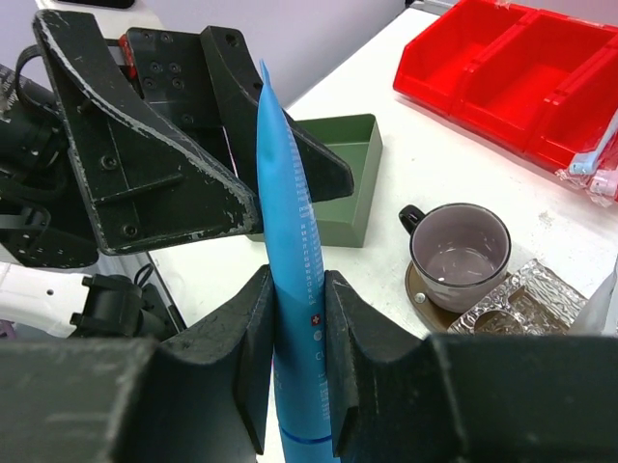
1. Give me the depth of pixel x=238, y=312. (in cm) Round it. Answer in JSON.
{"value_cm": 10}
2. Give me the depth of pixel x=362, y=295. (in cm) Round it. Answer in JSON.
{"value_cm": 48}
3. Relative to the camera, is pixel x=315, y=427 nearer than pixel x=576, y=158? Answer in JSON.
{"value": true}
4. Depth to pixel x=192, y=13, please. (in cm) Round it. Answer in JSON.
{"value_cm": 61}
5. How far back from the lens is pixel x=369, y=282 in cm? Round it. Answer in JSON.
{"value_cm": 49}
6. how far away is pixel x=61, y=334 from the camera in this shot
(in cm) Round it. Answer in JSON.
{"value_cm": 43}
